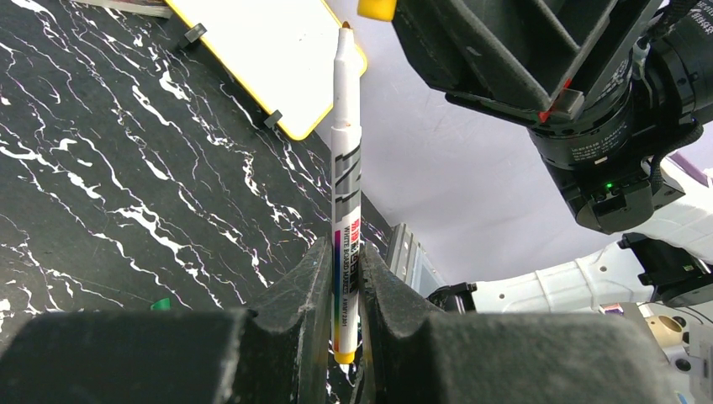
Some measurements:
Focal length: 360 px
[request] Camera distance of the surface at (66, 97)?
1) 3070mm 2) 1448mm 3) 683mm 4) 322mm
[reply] 4
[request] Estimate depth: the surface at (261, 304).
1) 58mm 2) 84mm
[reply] 2
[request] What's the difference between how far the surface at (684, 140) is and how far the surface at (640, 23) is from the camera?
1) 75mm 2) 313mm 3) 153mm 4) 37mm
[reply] 1
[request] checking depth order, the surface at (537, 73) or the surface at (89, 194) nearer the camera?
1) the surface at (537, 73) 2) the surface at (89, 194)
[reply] 1
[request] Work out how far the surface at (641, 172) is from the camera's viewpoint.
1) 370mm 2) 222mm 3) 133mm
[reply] 2
